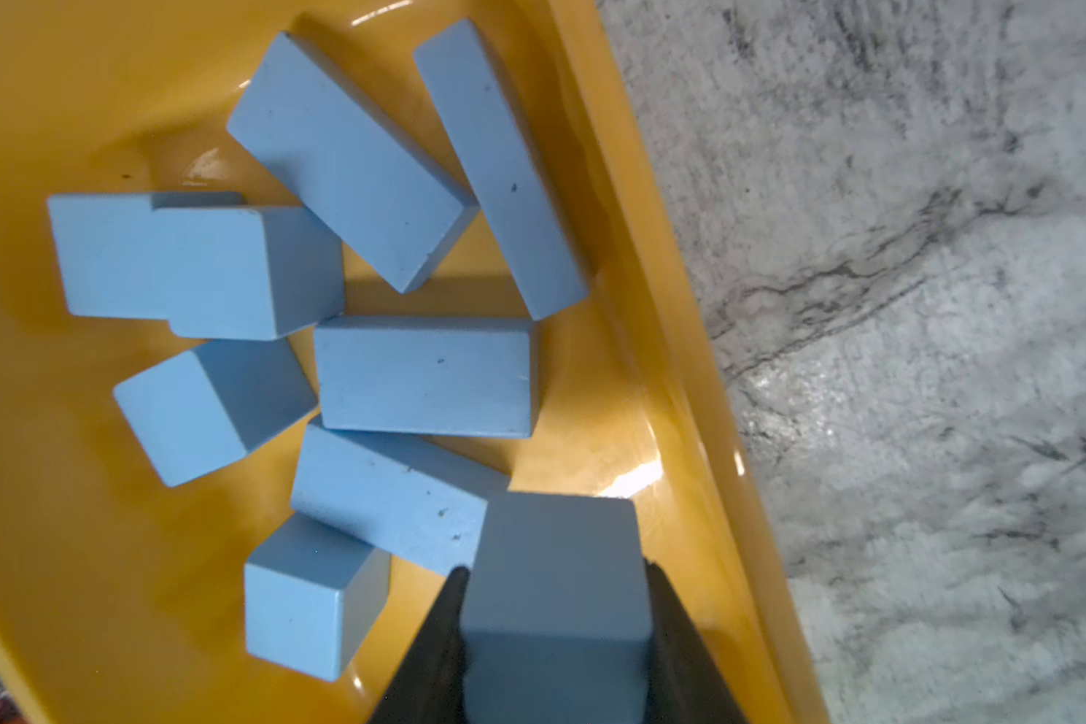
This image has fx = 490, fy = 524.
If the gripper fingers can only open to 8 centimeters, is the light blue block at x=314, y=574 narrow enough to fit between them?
yes
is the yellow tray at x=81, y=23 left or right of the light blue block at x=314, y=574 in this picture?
left
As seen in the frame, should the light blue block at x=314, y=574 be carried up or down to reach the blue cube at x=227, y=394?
up
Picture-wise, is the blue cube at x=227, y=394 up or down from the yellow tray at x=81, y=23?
down
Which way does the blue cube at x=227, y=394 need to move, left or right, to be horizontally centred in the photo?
right
